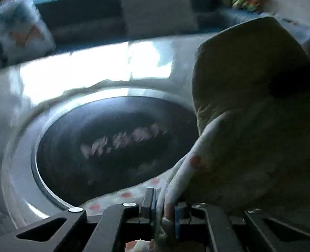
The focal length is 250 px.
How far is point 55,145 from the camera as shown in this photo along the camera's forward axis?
0.296m

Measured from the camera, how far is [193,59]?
20.79 inches

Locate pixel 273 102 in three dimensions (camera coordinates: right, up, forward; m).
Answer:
(0.090, 0.019, 0.174)

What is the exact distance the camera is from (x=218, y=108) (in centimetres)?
17.1

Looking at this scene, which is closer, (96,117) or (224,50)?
(224,50)

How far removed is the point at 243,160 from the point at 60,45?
178.0 centimetres

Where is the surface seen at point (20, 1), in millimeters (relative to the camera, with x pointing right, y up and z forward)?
(-917, 845, 1340)

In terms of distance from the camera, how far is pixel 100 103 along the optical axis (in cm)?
37.3

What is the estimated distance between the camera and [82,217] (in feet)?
0.296

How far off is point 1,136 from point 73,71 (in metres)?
0.222

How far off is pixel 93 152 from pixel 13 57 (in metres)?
1.358

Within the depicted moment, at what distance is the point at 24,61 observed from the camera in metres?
1.332

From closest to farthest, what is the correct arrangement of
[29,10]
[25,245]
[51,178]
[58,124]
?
1. [25,245]
2. [51,178]
3. [58,124]
4. [29,10]

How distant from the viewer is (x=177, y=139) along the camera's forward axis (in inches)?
12.08

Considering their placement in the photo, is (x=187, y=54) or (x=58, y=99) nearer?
(x=58, y=99)

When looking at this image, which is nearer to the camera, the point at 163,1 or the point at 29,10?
the point at 29,10

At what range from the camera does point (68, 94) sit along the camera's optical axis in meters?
0.397

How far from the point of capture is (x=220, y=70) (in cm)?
17.1

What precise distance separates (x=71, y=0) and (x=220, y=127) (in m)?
1.844

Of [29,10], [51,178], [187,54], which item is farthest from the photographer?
[29,10]

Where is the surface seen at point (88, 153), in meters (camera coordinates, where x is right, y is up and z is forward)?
(-0.079, -0.032, 0.285)

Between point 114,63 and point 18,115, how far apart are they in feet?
0.763

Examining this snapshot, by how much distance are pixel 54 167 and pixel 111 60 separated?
316 millimetres
